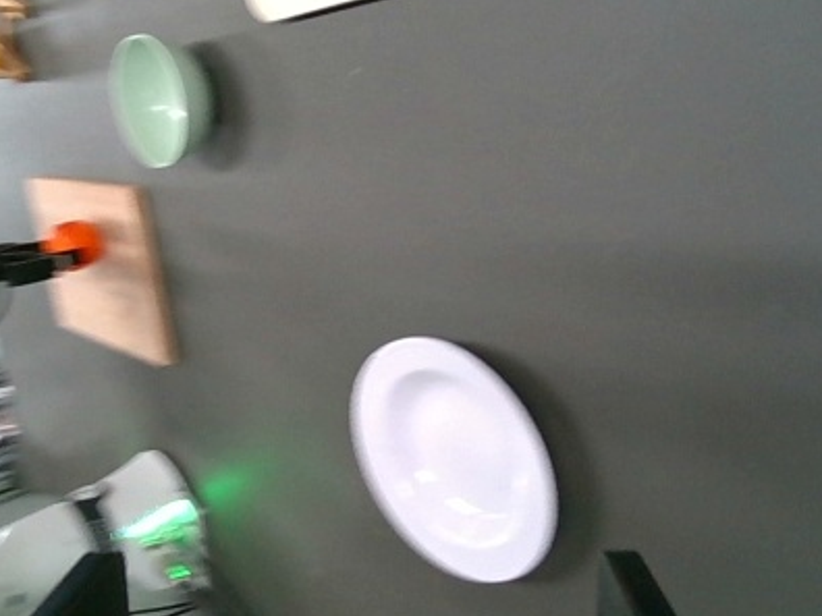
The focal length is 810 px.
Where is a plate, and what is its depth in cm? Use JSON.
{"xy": [447, 442], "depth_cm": 71.0}
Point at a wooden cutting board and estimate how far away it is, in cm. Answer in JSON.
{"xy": [111, 301], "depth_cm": 113.9}
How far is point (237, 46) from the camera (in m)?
0.777
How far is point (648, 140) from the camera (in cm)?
50.5
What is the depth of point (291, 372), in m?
0.874
